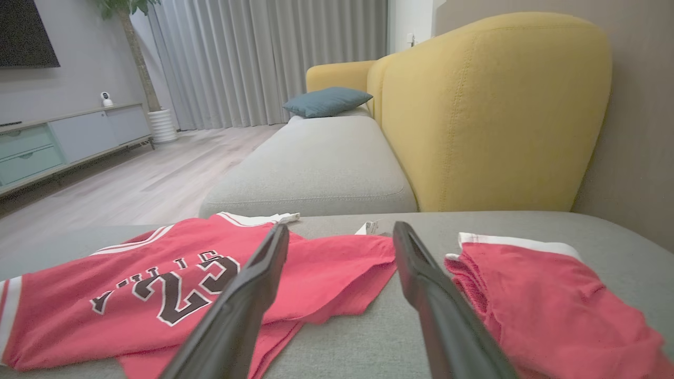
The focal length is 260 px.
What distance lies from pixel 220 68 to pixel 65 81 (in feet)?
5.427

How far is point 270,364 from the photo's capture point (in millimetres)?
214

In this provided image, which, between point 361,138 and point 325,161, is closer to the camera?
point 325,161

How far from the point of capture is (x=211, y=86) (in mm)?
3476

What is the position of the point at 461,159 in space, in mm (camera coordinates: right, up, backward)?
(241, 99, -502)

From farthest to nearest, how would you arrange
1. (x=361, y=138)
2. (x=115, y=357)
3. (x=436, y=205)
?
(x=361, y=138) → (x=436, y=205) → (x=115, y=357)

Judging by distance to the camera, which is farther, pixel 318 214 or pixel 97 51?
pixel 97 51

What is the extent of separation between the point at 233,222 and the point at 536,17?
2.043ft

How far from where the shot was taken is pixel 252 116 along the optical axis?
11.869 ft

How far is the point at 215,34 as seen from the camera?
3191 mm

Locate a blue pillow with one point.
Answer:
(326,101)

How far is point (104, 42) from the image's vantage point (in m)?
2.550

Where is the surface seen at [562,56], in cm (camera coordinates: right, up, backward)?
(37.0, 25.3, -40.7)

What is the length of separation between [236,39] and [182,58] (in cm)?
79.6

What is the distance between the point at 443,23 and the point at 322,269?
5.228 ft

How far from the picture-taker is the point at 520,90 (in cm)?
43.0

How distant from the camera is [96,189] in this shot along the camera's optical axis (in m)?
1.797

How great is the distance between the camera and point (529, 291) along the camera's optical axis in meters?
0.206
